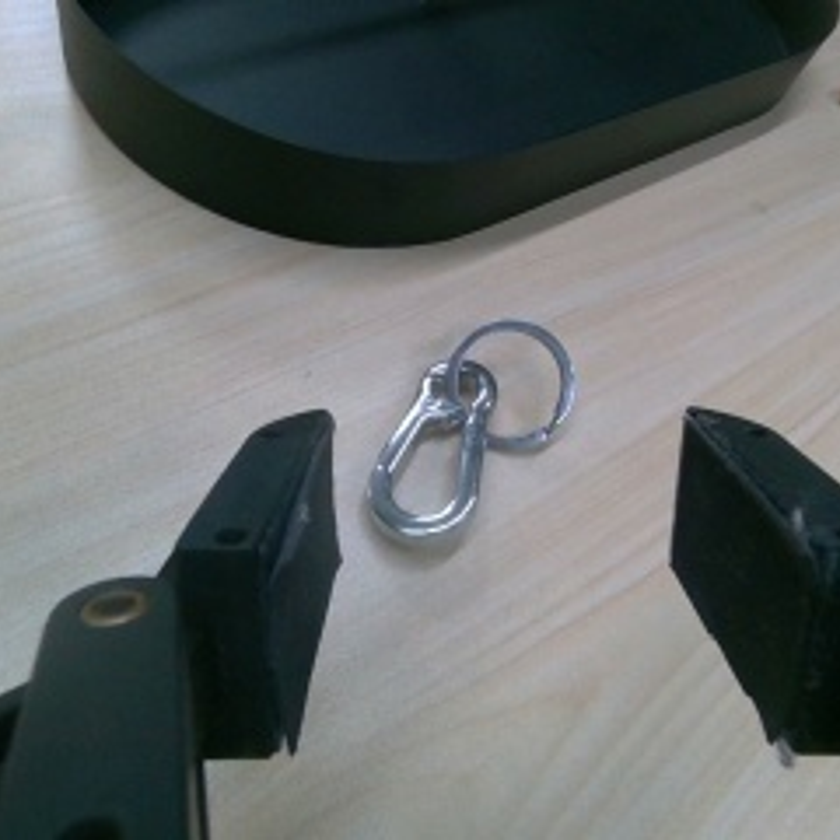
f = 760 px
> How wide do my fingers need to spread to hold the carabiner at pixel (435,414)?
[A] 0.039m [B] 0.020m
[B] 0.020m
